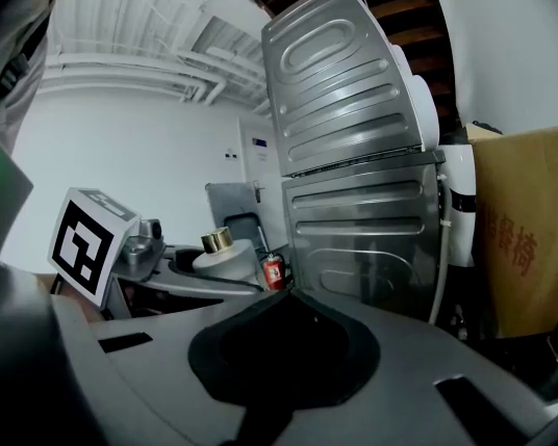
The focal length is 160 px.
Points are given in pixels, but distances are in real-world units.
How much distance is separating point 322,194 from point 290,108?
33.3 cm

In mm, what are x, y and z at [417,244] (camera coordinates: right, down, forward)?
(356, 62, 320)

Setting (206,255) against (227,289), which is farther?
(206,255)

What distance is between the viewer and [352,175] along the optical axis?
0.403 meters

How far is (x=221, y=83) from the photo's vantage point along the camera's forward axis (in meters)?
1.334

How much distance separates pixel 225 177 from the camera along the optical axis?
6.165 ft

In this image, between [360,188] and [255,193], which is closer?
[360,188]

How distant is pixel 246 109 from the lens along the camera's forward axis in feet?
6.860

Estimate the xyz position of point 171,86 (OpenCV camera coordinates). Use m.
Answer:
(-1.250, -1.511, 1.219)

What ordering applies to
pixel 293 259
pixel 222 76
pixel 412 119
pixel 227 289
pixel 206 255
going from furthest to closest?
pixel 222 76, pixel 293 259, pixel 412 119, pixel 206 255, pixel 227 289

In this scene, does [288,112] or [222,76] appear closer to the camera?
[288,112]

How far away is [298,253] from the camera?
0.597m

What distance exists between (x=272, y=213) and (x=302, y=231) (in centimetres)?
188.3

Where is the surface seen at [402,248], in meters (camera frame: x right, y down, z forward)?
(0.328, 0.074, 0.350)

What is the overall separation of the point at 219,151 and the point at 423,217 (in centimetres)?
208.2

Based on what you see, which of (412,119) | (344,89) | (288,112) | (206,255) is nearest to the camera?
(206,255)

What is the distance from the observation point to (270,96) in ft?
1.711

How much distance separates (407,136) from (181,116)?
212.2 cm

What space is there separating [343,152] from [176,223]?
5.324 ft

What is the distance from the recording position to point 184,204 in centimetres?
151.6

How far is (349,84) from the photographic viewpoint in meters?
0.332

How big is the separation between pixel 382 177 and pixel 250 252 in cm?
38.6

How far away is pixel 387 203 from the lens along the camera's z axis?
0.356 m
